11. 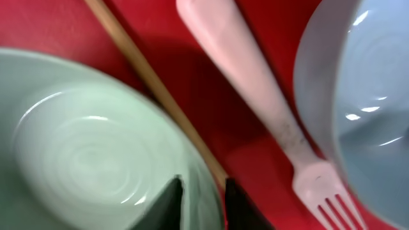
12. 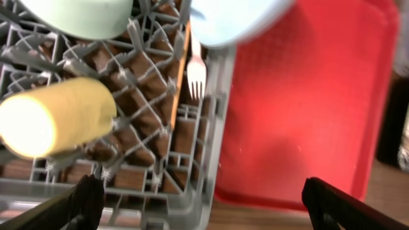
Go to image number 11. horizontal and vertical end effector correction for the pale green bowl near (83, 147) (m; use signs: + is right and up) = -0.059, +0.013
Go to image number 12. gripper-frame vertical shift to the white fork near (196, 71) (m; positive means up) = +0.003
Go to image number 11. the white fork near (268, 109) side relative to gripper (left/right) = right
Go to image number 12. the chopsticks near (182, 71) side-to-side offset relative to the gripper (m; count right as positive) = -0.031
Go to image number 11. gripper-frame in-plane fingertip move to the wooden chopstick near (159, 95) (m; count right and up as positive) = -0.021, +0.037
